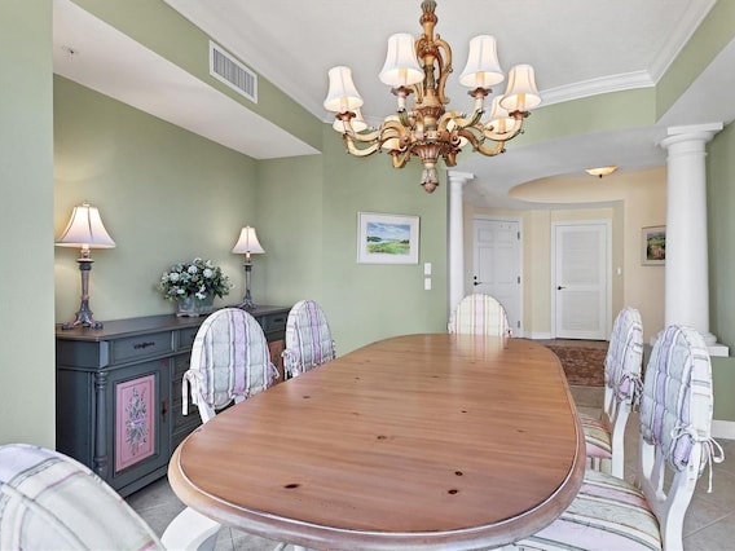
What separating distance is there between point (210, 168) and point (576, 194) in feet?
16.3

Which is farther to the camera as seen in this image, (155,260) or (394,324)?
(394,324)

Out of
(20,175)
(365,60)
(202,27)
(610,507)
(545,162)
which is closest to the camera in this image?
(610,507)

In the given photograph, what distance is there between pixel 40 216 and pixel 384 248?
2823 mm

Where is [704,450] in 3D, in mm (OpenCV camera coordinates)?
(875, 455, 1109)

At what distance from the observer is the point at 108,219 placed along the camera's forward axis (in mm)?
2704

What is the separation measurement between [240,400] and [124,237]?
5.23ft

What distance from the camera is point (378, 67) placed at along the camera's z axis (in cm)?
298

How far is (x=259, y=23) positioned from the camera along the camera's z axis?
2.48m

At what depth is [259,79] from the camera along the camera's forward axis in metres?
2.98

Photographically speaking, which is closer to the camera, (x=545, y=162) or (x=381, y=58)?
(x=381, y=58)

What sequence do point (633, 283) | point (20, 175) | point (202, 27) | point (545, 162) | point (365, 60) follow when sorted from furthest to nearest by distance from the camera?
point (633, 283), point (545, 162), point (365, 60), point (202, 27), point (20, 175)

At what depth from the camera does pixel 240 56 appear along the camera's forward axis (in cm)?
275

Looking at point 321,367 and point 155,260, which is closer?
point 321,367

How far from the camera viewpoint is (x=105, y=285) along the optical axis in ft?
8.87

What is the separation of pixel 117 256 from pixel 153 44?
127 cm

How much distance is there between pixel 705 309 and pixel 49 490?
12.6ft

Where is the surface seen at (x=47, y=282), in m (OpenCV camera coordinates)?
(-1.17, 0.03, 1.67)

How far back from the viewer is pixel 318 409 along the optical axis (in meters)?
1.35

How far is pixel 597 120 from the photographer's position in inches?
126

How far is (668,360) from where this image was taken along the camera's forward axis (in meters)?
1.35

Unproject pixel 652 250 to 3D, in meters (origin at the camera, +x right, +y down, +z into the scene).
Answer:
(3.69, -0.33, 5.55)

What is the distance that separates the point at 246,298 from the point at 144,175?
118cm
